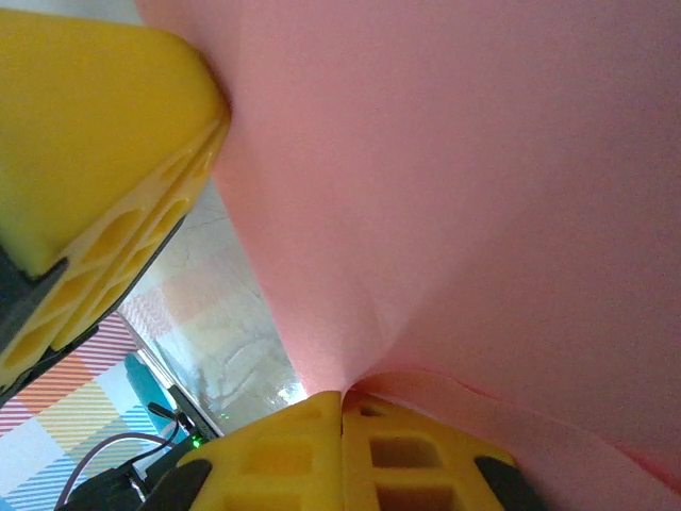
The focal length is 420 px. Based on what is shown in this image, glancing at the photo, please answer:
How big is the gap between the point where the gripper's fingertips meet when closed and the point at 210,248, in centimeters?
6.3

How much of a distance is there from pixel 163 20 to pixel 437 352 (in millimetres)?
78

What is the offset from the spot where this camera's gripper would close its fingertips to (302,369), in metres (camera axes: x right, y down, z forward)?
(-0.011, -0.004, 0.023)

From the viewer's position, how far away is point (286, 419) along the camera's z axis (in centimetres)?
7.6

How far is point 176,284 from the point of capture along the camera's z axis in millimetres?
189

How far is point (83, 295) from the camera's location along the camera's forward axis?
73mm

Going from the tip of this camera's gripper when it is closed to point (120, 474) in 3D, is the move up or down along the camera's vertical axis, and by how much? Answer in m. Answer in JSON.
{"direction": "down", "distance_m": 0.166}

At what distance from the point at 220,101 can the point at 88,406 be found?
2.370 feet

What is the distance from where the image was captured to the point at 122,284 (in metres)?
0.093

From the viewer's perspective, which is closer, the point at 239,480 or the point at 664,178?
the point at 664,178

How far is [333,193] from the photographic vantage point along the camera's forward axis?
0.065 meters

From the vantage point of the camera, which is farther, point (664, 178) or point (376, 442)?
point (376, 442)

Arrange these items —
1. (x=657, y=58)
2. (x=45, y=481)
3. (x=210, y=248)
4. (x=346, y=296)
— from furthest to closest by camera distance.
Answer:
(x=45, y=481)
(x=210, y=248)
(x=346, y=296)
(x=657, y=58)

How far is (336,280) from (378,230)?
0.76 inches

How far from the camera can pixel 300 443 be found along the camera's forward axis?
0.231ft

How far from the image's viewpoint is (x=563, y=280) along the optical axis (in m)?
0.042

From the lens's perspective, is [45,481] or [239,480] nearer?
[239,480]

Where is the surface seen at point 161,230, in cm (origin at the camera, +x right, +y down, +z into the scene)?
(-3.7, -0.6, 8.8)

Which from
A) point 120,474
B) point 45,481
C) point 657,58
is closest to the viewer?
point 657,58

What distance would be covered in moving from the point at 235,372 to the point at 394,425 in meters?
0.126

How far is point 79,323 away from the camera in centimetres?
8.4

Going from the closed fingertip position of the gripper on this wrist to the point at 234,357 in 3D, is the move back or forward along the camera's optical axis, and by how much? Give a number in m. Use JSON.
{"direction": "forward", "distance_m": 0.080}

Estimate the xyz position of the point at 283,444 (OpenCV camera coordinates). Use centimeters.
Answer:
(-0.9, 3.2, 7.1)

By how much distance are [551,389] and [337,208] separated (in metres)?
0.038

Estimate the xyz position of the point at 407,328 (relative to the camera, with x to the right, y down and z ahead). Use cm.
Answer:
(1.2, 1.2, 6.8)

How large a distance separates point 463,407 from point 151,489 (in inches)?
16.12

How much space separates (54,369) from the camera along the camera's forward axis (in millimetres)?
595
